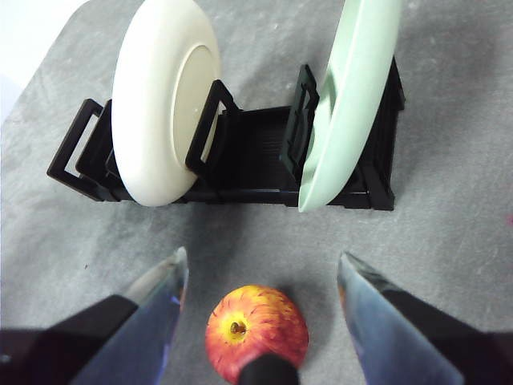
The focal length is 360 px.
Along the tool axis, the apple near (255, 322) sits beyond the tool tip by 0.084m.
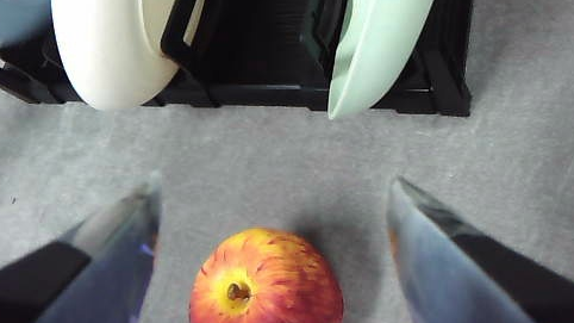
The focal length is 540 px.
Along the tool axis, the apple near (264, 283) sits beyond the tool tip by 0.084m.
